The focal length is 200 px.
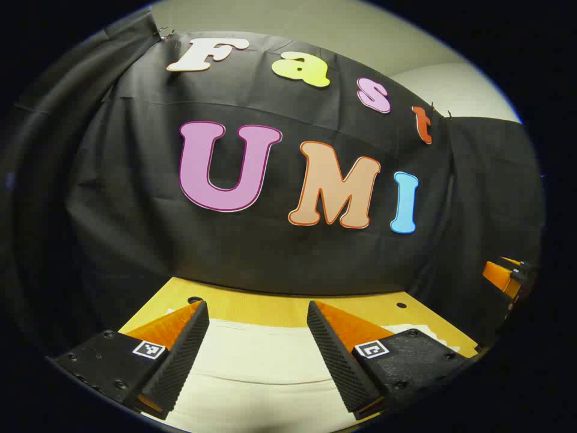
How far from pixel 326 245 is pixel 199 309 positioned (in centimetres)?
50.7

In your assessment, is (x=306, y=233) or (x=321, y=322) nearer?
(x=321, y=322)

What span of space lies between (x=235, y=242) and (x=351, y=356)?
515 mm

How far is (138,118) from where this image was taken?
1.297ft

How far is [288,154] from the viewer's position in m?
0.498

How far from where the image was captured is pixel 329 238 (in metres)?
0.582

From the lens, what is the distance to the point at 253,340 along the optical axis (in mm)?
374

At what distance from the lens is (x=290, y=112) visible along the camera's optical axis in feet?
1.590

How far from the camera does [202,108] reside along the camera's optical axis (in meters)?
0.435

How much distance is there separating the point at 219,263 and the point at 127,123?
622mm

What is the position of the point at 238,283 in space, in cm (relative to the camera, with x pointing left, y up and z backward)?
(15.9, -25.1, -58.0)

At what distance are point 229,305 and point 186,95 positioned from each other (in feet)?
2.478

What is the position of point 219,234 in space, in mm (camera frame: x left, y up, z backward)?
(200, -61, -532)

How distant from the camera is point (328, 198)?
54.1 centimetres

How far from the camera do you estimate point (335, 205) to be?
549 millimetres

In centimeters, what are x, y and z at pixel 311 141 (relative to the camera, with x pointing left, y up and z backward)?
(-7.1, 23.8, -50.3)

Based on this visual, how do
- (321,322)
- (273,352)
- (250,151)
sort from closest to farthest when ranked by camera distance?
(321,322), (273,352), (250,151)

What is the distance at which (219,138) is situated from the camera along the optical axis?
0.464m

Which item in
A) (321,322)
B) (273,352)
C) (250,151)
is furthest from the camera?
(250,151)

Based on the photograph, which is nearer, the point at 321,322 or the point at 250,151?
the point at 321,322

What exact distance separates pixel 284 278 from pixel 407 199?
517 mm

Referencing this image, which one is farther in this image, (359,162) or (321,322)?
(359,162)

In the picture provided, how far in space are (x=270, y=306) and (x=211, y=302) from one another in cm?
18.8
